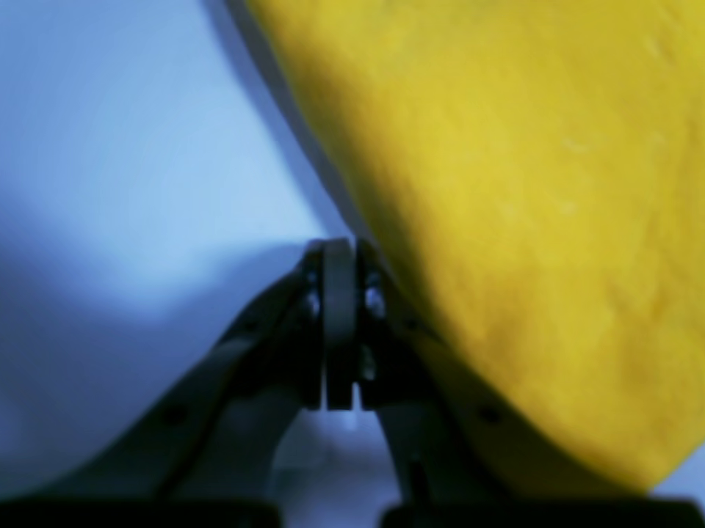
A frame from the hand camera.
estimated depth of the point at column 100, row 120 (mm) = 119
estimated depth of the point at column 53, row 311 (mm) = 123
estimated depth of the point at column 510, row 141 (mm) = 120
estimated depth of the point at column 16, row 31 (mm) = 119
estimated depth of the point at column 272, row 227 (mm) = 118
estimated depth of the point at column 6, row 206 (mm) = 122
